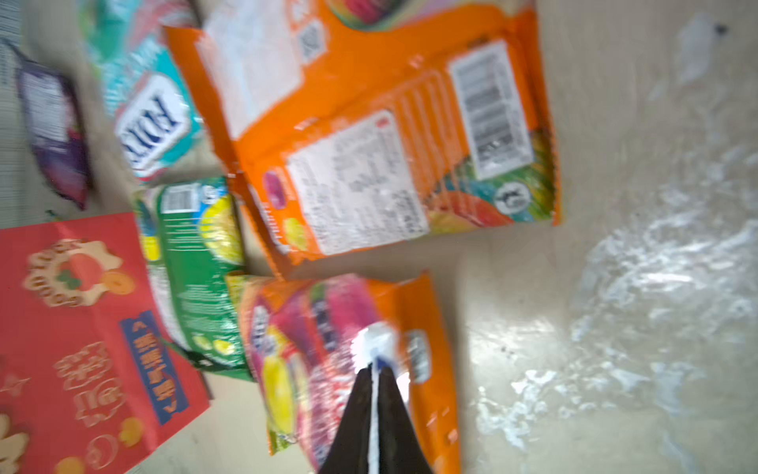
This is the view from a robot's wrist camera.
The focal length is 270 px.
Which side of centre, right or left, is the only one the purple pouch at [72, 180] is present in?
Left
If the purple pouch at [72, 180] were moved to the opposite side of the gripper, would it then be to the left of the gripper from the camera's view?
No
